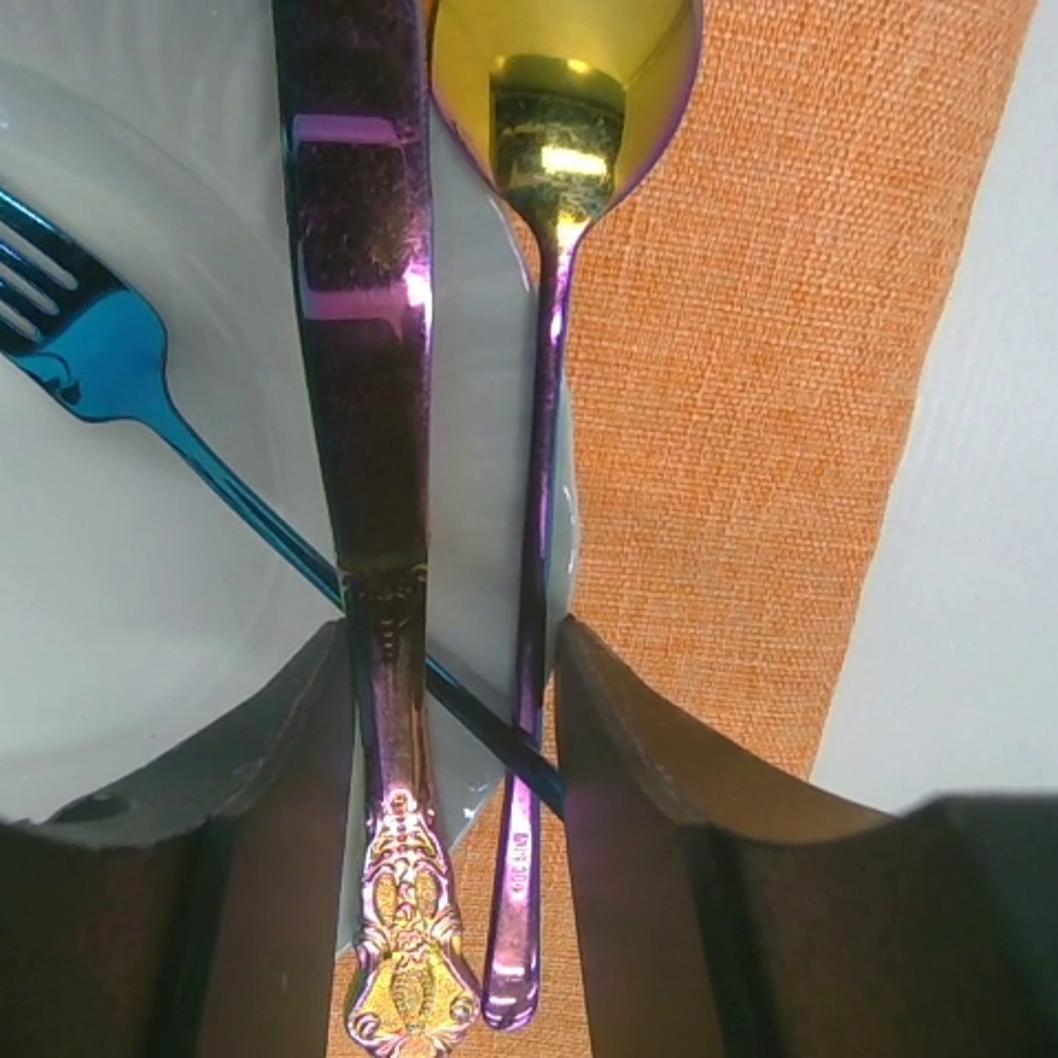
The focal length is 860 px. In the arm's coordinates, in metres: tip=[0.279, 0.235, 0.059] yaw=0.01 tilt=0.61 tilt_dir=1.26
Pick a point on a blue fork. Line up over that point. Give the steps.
Blue fork: at (87, 336)
Spot straight below the gripper: (427, 586)
Gap right in the image ≈ -0.059 m
Gap up in the image ≈ 0.052 m
Image right, in the arm's axes = (cos(yaw), sin(yaw)) = (cos(0.01), sin(0.01)) = (1.000, 0.010)
Image up, in the arm's axes = (-sin(yaw), cos(yaw)) = (-0.010, 1.000)
Move = gap right * image right + gap up * image up = -0.059 * (1.000, 0.010) + 0.052 * (-0.010, 1.000) = (-0.060, 0.051) m
Goal = tip + move = (0.279, 0.235) + (-0.060, 0.051) = (0.219, 0.286) m
Distance to move = sqrt((-0.060)^2 + 0.051^2) = 0.079 m
Already lined up (within 0.02 m)? 0.079 >= 0.02, so no
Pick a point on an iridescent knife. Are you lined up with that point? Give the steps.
Iridescent knife: at (351, 54)
Spot straight below the gripper: (427, 586)
Gap right in the image ≈ -0.015 m
Gap up in the image ≈ 0.089 m
Image right, in the arm's axes = (cos(yaw), sin(yaw)) = (cos(0.01), sin(0.01)) = (1.000, 0.010)
Image up, in the arm's axes = (-sin(yaw), cos(yaw)) = (-0.010, 1.000)
Move = gap right * image right + gap up * image up = -0.015 * (1.000, 0.010) + 0.089 * (-0.010, 1.000) = (-0.016, 0.089) m
Goal = tip + move = (0.279, 0.235) + (-0.016, 0.089) = (0.263, 0.324) m
Distance to move = sqrt((-0.016)^2 + 0.089^2) = 0.090 m
Lined up (within 0.02 m)? 0.090 >= 0.02, so no
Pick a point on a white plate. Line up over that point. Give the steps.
White plate: at (7, 600)
Spot straight below the gripper: (427, 586)
Gap right in the image ≈ -0.081 m
Gap up in the image ≈ 0.003 m
Image right, in the arm's axes = (cos(yaw), sin(yaw)) = (cos(0.01), sin(0.01)) = (1.000, 0.010)
Image up, in the arm's axes = (-sin(yaw), cos(yaw)) = (-0.010, 1.000)
Move = gap right * image right + gap up * image up = -0.081 * (1.000, 0.010) + 0.003 * (-0.010, 1.000) = (-0.081, 0.002) m
Goal = tip + move = (0.279, 0.235) + (-0.081, 0.002) = (0.198, 0.237) m
Distance to move = sqrt((-0.081)^2 + 0.002^2) = 0.081 m
Already lined up (within 0.02 m)? 0.081 >= 0.02, so no
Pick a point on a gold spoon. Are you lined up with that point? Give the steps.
Gold spoon: at (560, 98)
Spot straight below the gripper: (427, 586)
Gap right in the image ≈ 0.019 m
Gap up in the image ≈ 0.088 m
Image right, in the arm's axes = (cos(yaw), sin(yaw)) = (cos(0.01), sin(0.01)) = (1.000, 0.010)
Image up, in the arm's axes = (-sin(yaw), cos(yaw)) = (-0.010, 1.000)
Move = gap right * image right + gap up * image up = 0.019 * (1.000, 0.010) + 0.088 * (-0.010, 1.000) = (0.018, 0.088) m
Goal = tip + move = (0.279, 0.235) + (0.018, 0.088) = (0.297, 0.323) m
Distance to move = sqrt(0.018^2 + 0.088^2) = 0.090 m
Lined up (within 0.02 m)? 0.090 >= 0.02, so no
